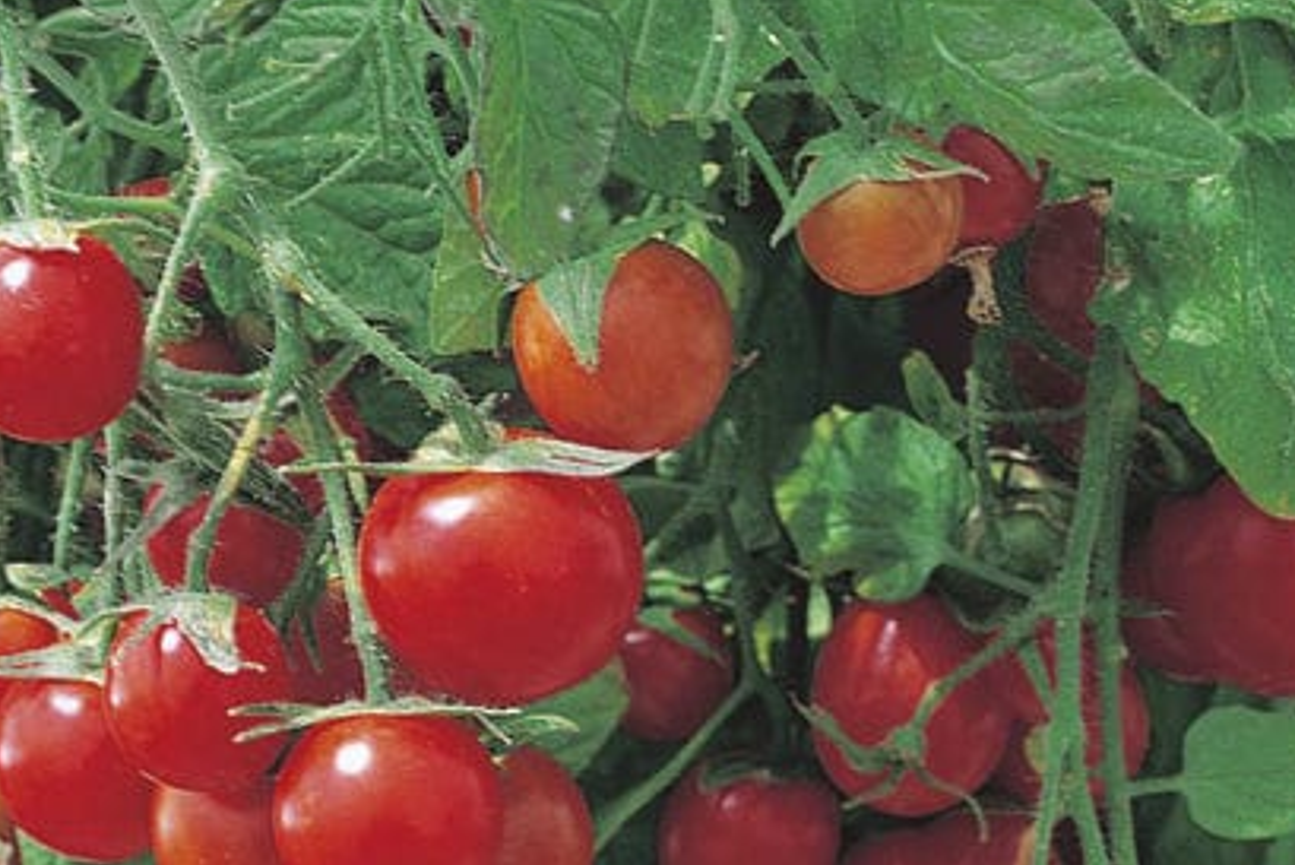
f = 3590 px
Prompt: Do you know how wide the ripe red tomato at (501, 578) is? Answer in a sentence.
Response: It's about 2.9 cm across.

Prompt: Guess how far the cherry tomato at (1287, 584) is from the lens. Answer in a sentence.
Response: The depth is 44.8 cm.

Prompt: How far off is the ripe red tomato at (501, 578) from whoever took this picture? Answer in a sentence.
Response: The depth is 36.9 cm.

